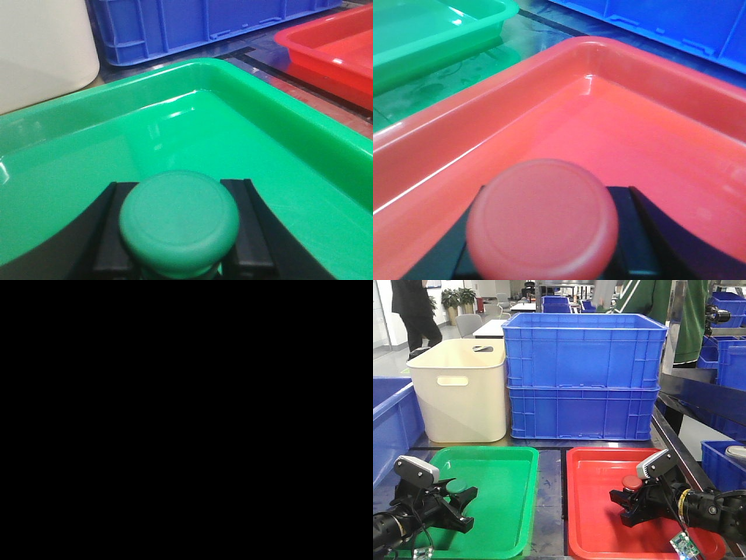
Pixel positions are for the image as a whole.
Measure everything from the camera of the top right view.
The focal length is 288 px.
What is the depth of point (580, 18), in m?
0.371
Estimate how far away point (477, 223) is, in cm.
6.8
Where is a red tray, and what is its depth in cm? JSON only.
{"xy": [635, 133], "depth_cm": 21.7}
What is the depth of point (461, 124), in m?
0.185
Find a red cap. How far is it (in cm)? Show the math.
Pixel: (543, 219)
Edges: (468, 219), (617, 219)
Apparent span = 617 - 468 = 149 px
Actual span ≈ 3.7 cm
Distance from the camera = focal length * actual span / apparent span = 288 * 3.7 / 149 = 7.2 cm
